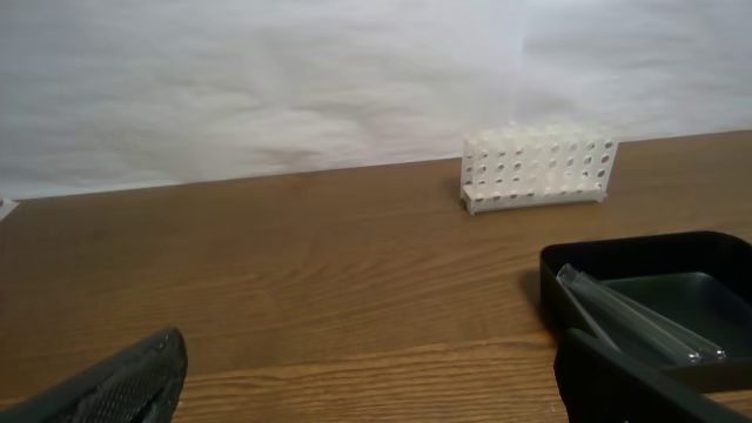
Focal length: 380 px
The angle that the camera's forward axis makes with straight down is 60 degrees.
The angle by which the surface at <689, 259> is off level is 83 degrees.
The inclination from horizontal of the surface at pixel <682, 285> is 1 degree.
